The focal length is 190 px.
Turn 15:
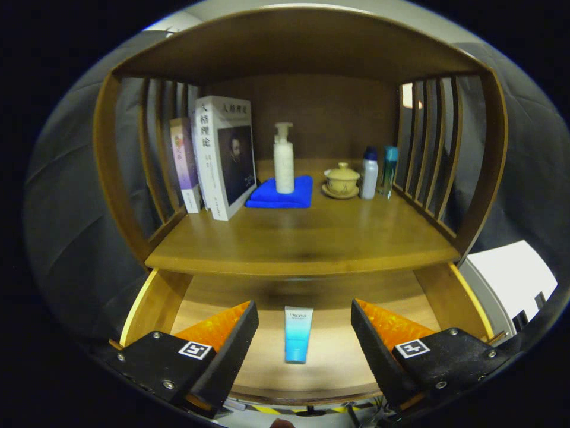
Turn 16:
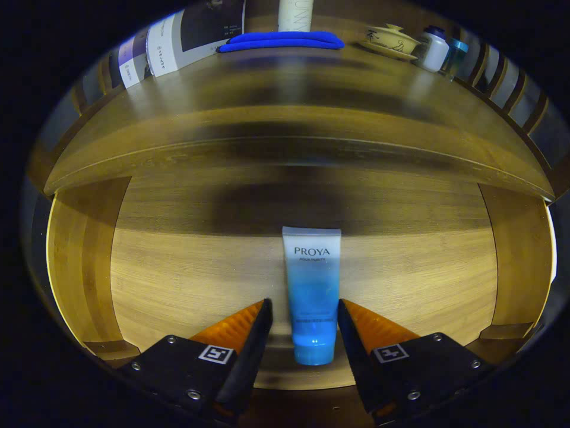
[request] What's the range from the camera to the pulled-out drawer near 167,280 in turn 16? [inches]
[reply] Looks like 6.3in.
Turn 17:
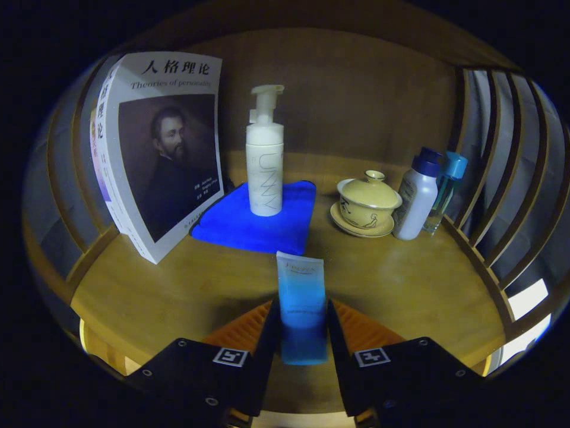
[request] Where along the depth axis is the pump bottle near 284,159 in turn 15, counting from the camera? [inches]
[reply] Approximately 15.8in.
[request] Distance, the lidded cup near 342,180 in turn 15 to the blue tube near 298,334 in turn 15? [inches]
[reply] Somewhere around 13.7in.
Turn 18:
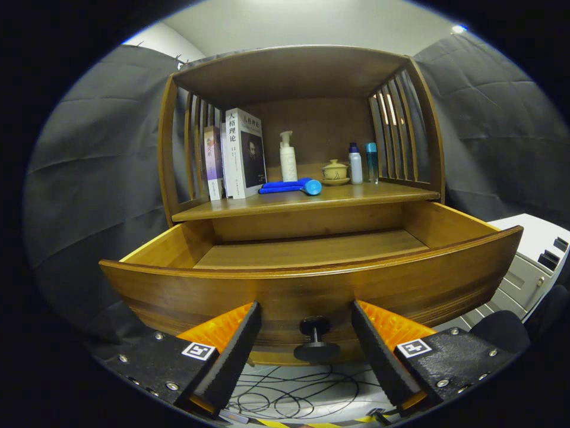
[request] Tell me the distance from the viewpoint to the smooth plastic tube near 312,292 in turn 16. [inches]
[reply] I'd estimate 5.3in.
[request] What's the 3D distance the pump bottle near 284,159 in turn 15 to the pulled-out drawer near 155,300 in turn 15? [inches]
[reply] Close to 15.8in.
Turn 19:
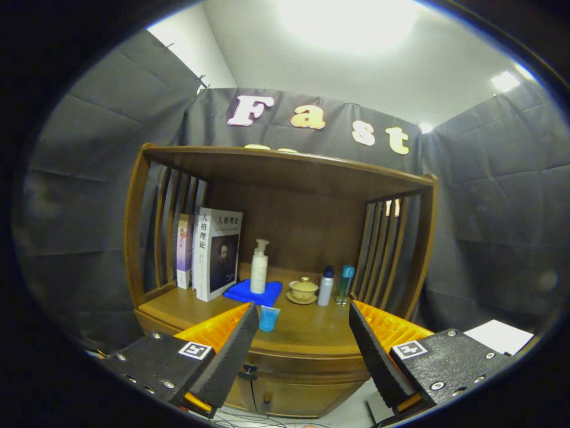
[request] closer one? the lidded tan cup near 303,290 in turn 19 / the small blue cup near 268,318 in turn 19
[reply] That would be the small blue cup.
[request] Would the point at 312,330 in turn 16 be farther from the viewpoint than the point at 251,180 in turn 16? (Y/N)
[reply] N.
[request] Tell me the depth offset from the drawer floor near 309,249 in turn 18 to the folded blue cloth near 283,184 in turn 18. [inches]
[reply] About 4.9in further away.
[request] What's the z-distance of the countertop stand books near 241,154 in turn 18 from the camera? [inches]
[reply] About 17.7in from the camera.
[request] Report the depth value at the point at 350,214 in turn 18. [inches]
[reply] 17.1in or so.
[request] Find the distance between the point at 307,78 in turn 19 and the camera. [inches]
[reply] Maybe 59.2in.
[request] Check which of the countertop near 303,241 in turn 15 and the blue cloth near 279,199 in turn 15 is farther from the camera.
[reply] The blue cloth is deeper.
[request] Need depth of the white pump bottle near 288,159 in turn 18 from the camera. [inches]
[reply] Somewhere near 21.1in.
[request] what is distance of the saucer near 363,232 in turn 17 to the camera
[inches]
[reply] The depth is 8.5in.
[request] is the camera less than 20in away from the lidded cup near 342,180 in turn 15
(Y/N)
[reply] Y.
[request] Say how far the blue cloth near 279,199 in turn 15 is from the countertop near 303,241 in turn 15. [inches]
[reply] Looks like 5.5in.
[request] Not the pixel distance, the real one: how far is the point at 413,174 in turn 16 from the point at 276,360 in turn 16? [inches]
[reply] They're about 10.3in apart.
